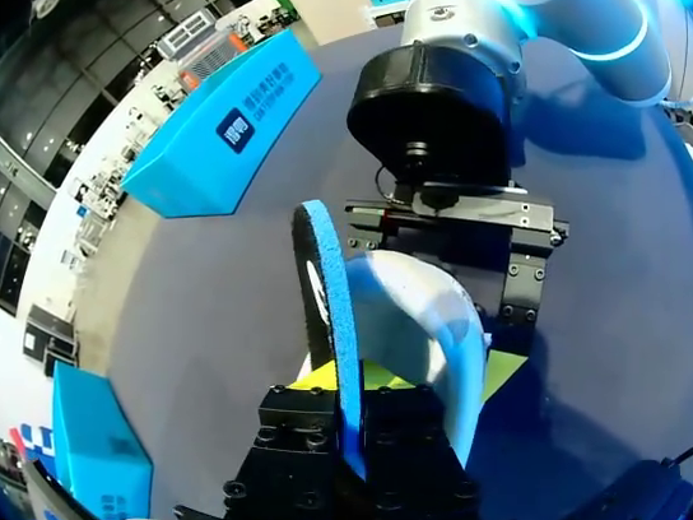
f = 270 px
Operator: Say the depth of the spot at pixel (494,207).
Robot: Approx. 113 millimetres.
Operator: What's the camera depth reading for the spot at pixel (358,98)?
Robot: Approx. 90 millimetres.
Operator: need distance the spot at pixel (358,98) to the spot at pixel (241,120)
Robot: Approx. 335 millimetres.
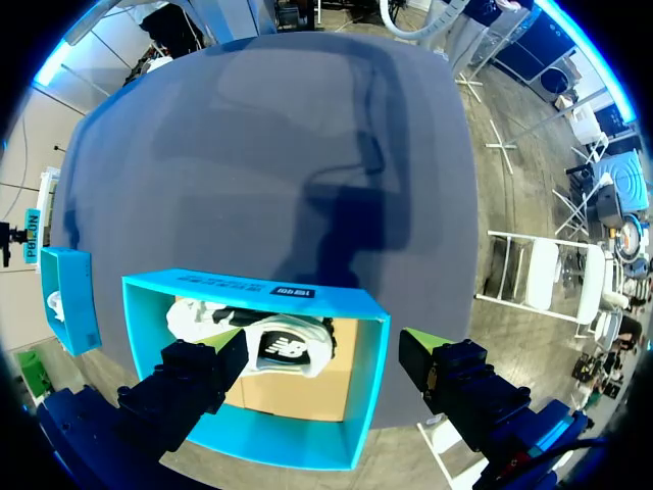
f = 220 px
Operator: Say the depth of the box at (250,291).
Robot: Approx. 262 millimetres.
Operator: What's the camera depth reading for the spot at pixel (313,182)?
Robot: Approx. 353 millimetres.
Operator: need distance the box at (250,291) to the spot at pixel (465,329)
Robot: Approx. 414 millimetres.
